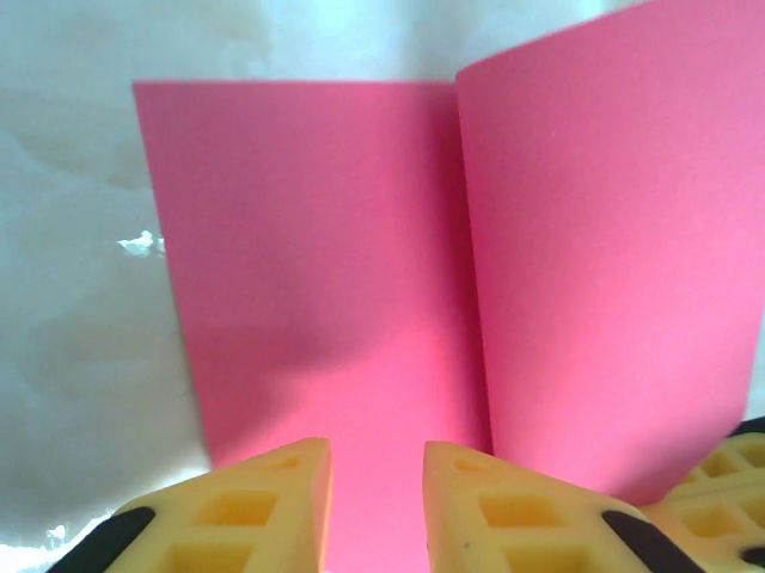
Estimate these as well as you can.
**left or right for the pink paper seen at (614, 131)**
right

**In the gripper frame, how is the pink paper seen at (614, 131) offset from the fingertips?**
right 1.6 inches, then up 2.4 inches, then forward 0.7 inches

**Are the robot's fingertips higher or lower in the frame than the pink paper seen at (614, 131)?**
lower

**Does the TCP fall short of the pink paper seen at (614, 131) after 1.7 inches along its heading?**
no

